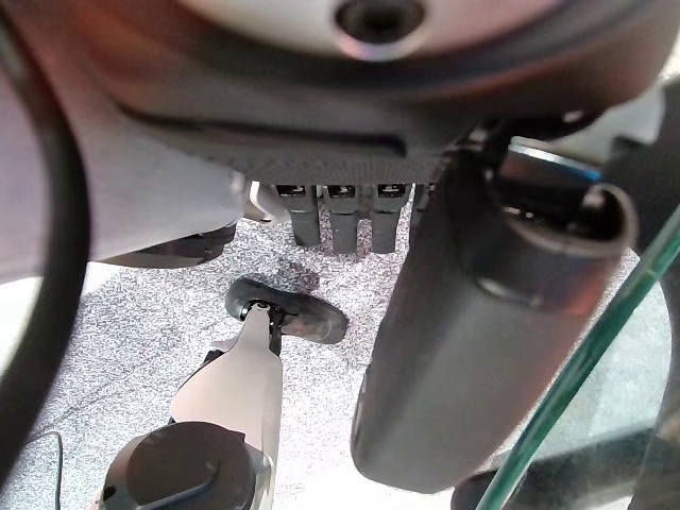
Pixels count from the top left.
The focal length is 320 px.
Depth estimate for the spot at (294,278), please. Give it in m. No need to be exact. 0.54 m
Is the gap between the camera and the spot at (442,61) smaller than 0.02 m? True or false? false
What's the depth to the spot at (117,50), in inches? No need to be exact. 2 in
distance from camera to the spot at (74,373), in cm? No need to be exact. 59 cm
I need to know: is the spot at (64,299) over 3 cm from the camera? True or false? true
